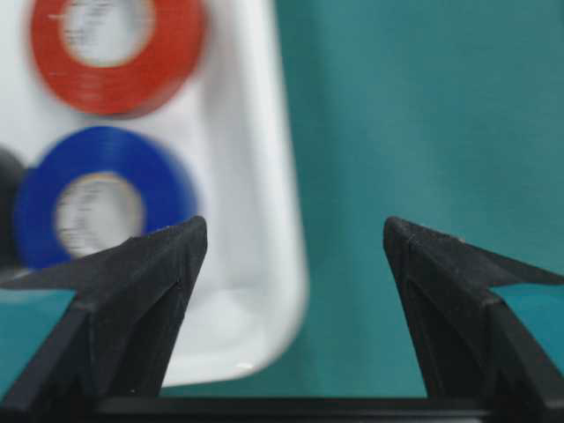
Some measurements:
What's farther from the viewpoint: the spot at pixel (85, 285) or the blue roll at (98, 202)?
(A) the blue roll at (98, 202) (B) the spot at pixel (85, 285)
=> (A) the blue roll at (98, 202)
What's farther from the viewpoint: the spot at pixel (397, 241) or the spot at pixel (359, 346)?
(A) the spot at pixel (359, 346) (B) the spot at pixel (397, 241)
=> (A) the spot at pixel (359, 346)
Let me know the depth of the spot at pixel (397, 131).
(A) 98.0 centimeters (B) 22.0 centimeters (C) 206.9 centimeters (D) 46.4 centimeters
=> (B) 22.0 centimeters
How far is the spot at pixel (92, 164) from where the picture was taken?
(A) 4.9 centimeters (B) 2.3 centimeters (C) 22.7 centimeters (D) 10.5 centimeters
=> (C) 22.7 centimeters
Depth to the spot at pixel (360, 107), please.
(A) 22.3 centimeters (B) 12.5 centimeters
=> (A) 22.3 centimeters
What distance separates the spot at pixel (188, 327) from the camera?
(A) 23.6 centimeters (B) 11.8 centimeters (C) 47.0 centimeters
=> (A) 23.6 centimeters
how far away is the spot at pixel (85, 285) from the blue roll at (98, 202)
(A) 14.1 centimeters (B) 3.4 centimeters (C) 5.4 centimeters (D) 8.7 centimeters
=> (A) 14.1 centimeters
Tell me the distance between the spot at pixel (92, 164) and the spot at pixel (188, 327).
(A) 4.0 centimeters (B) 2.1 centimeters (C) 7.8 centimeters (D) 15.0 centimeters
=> (C) 7.8 centimeters
